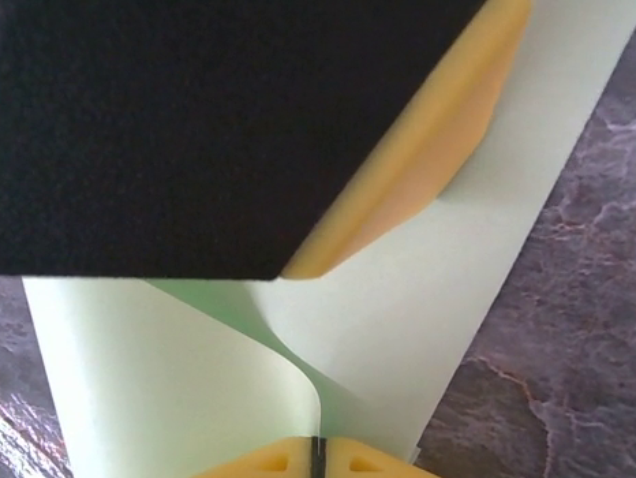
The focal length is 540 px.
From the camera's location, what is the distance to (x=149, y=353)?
0.10 m

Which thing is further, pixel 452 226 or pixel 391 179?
pixel 452 226

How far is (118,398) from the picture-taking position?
10.8 cm

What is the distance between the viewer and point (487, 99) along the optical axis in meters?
0.06

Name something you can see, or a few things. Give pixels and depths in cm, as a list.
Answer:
- paper [168,391]: 10.3 cm

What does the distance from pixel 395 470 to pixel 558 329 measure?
33 mm

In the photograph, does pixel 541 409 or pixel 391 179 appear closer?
pixel 391 179

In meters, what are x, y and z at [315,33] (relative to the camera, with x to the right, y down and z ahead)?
(0.000, -0.015, 0.040)

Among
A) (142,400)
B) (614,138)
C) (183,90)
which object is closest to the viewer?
(183,90)

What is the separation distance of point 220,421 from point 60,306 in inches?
1.76

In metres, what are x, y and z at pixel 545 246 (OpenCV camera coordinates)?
(0.035, 0.001, 0.081)

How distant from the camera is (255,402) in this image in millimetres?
97

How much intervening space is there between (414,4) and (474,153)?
4.6cm

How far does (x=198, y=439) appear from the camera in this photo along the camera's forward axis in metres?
0.10

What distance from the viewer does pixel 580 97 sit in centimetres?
8.0

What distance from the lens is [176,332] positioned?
4.07 inches

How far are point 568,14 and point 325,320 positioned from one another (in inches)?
2.41

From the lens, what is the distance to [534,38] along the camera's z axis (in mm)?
82
